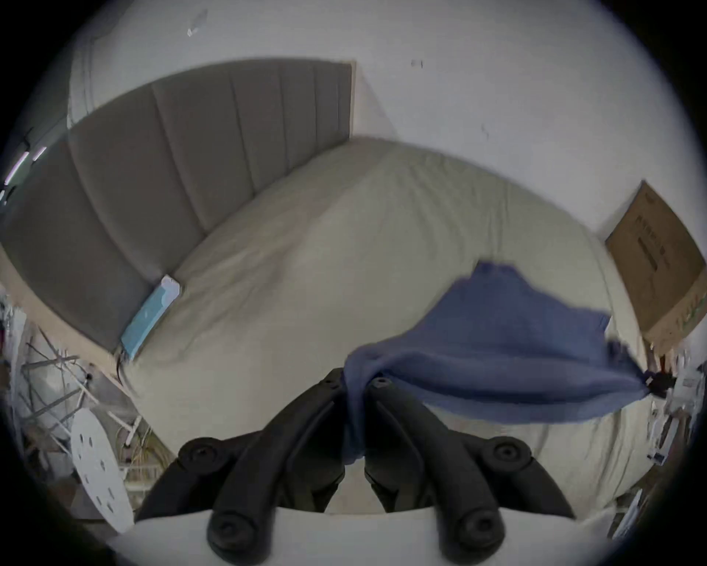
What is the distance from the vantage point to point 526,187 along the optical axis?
2.151ft

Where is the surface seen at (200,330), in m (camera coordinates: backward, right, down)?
(-0.241, -0.217, 0.066)

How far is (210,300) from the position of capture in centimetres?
27.1

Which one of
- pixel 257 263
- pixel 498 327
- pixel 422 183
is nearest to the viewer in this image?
pixel 498 327

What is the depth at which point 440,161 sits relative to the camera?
0.65 metres

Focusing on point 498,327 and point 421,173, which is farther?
point 421,173

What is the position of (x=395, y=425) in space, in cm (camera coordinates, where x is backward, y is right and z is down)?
(-6.4, 1.5, 5.1)

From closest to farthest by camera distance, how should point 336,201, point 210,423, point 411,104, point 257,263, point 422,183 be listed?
point 210,423
point 257,263
point 336,201
point 422,183
point 411,104

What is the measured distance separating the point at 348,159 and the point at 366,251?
41.9 cm

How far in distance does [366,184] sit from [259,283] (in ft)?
1.17

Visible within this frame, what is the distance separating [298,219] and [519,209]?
2.149 feet

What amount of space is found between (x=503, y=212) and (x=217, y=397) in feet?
2.41

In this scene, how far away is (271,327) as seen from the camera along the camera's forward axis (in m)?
0.26

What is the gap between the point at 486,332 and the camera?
0.25m

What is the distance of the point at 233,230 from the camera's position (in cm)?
36.8

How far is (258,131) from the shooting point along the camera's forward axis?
1.239ft

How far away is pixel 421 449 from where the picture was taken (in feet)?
0.16

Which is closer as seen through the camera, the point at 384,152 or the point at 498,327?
the point at 498,327

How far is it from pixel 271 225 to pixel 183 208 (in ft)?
0.62

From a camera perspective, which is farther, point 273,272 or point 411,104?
point 411,104

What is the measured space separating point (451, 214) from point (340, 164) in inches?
13.96

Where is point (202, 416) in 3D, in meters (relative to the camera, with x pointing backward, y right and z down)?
(-0.174, -0.182, 0.160)

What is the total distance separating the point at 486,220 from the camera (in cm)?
43.3
